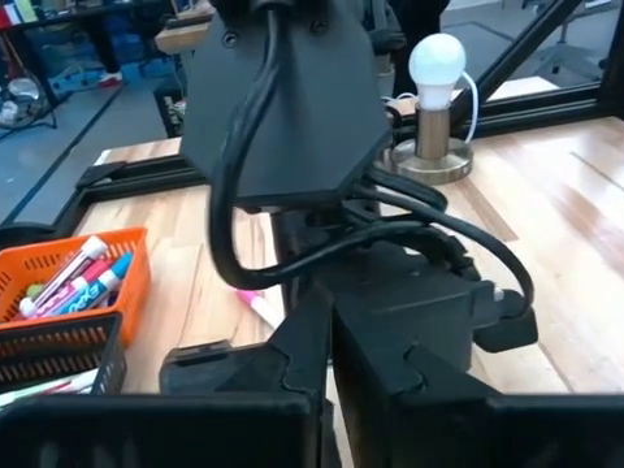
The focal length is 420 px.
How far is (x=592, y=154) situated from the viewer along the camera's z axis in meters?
0.51

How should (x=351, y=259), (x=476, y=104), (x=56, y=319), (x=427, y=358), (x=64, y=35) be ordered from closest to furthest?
(x=427, y=358), (x=351, y=259), (x=56, y=319), (x=476, y=104), (x=64, y=35)

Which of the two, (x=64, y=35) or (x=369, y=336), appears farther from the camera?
(x=64, y=35)

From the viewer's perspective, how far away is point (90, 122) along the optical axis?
3528mm

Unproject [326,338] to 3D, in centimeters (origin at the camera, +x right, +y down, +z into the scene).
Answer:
(0.3, 2.0, 7.9)

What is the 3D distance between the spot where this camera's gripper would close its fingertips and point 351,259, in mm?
66

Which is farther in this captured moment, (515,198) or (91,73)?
(91,73)

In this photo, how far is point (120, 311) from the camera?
1.050 feet

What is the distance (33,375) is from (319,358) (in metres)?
0.36

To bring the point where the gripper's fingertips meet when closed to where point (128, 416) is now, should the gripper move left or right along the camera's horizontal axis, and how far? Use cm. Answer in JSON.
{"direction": "left", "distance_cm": 2.0}

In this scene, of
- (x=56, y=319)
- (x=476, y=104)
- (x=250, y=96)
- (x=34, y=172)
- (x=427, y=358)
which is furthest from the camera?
(x=34, y=172)

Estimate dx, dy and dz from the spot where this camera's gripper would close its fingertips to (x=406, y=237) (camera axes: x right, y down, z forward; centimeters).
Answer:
(3.4, -1.9, 6.6)

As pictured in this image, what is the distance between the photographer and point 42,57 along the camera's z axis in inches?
151.47

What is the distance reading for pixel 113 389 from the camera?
11.66 inches

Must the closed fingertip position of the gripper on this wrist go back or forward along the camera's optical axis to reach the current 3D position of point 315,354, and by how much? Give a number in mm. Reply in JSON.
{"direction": "back", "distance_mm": 39}

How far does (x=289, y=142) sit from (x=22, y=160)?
12.120 ft

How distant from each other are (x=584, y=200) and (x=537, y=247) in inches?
3.79

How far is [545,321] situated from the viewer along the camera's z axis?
32.4 centimetres

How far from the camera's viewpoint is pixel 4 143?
11.297 ft

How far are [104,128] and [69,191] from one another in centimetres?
104.0

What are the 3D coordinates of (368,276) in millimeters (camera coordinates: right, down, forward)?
(21, 16, 159)

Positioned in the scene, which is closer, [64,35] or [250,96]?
[250,96]

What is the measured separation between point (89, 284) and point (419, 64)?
39.4cm

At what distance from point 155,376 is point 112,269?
0.11m

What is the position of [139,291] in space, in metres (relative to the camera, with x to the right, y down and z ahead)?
(-0.158, 0.053, 0.377)

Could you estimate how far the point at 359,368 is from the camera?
0.08 meters

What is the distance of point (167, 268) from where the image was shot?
0.43 metres
